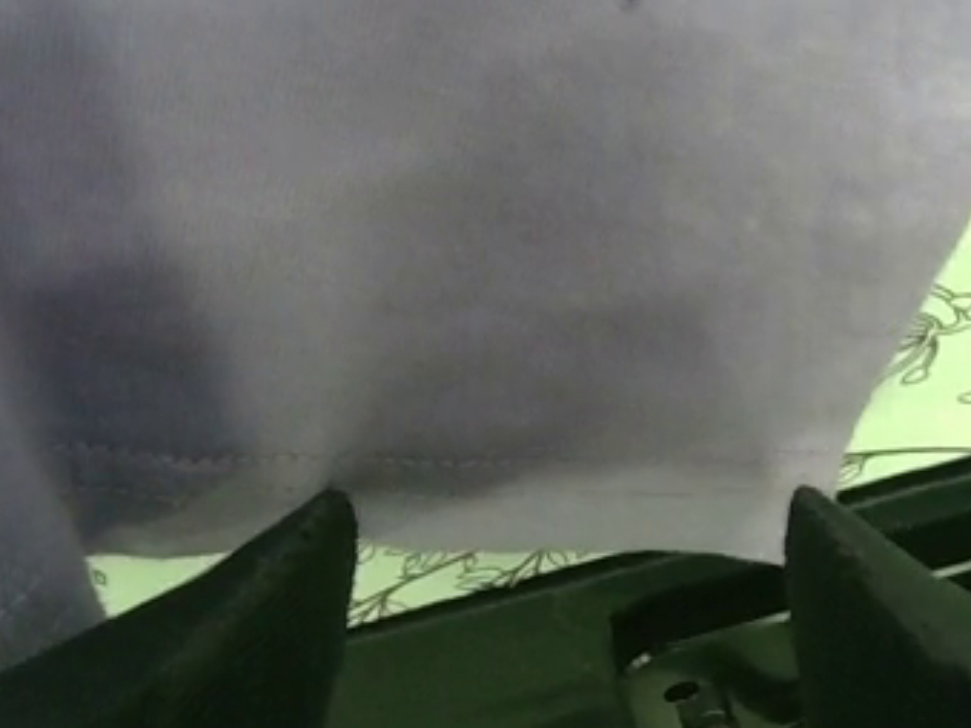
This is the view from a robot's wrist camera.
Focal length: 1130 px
How deep is the lavender cloth at (451,98) relative to the fingertips, in the gripper's pointing direction in mm? A rough figure will do.
about 11 millimetres
left or right for the lavender cloth at (451,98)
left
